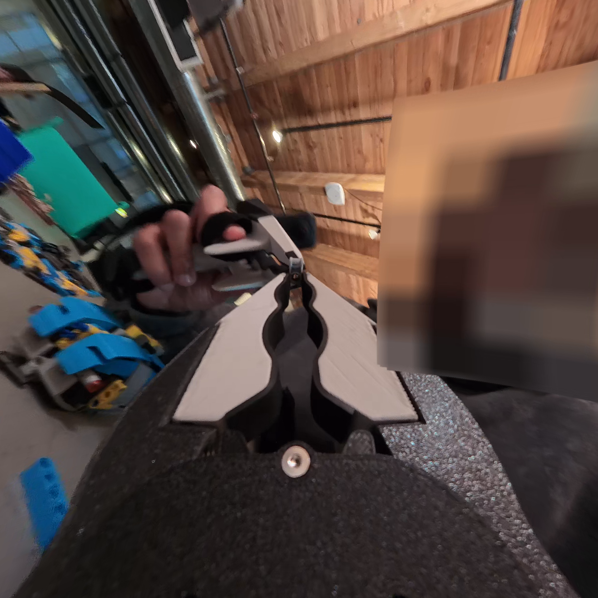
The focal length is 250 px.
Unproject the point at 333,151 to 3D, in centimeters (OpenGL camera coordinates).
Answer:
(43.2, 183.7, -312.5)

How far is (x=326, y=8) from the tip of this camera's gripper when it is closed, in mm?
3302

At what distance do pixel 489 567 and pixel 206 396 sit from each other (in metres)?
0.06

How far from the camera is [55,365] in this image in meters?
0.17

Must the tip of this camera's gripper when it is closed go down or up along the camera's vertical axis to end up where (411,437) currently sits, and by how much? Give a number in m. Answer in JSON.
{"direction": "down", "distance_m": 0.047}

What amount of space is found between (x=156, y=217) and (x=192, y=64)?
3847 mm

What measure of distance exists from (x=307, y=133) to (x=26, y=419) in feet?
12.40

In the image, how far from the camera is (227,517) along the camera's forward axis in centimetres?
4.4

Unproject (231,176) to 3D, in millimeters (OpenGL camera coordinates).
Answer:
(-1002, 1829, -3744)

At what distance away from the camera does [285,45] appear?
2676 mm

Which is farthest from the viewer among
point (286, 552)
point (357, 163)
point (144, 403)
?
point (357, 163)

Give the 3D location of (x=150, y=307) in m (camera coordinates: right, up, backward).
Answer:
(-0.150, -0.009, -0.254)

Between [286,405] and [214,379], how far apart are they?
232mm

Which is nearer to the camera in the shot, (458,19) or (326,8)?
(458,19)

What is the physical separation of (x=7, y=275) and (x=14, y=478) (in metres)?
0.27

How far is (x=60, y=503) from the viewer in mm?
109

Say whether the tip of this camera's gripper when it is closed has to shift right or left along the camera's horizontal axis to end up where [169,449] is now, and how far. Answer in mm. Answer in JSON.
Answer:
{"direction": "left", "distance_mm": 29}

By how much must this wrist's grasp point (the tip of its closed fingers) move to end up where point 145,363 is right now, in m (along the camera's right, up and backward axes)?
(-0.130, -0.069, -0.061)

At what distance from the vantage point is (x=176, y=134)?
4883mm

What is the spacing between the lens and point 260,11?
2.62 metres

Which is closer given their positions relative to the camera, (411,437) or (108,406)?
(411,437)

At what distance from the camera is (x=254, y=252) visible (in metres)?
0.23

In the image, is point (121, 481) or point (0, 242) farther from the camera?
point (0, 242)

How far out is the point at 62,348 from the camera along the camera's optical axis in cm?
17.0

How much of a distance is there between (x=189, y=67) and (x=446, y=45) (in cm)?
268.0

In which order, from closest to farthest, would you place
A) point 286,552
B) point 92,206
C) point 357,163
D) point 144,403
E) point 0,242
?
1. point 286,552
2. point 144,403
3. point 0,242
4. point 92,206
5. point 357,163

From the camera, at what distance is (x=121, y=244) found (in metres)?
0.22
